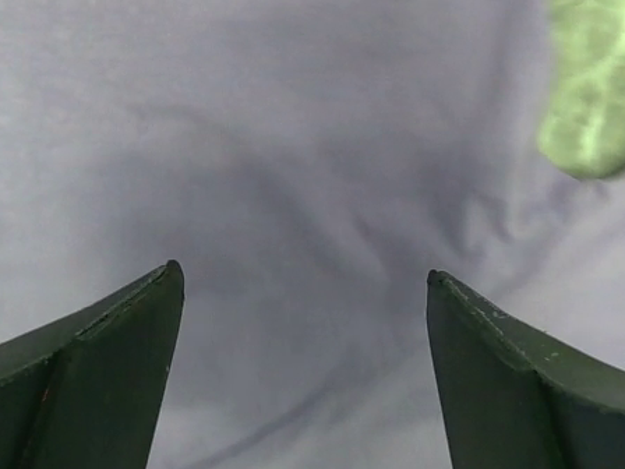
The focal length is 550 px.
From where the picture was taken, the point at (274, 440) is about 19.3 cm away.
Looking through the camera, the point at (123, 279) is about 17.8 cm away.
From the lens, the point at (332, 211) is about 17.9 cm away.
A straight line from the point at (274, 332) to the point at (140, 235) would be 5.4 cm long.
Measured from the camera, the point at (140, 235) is 17.6 cm away.
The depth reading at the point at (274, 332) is 18.5 cm.
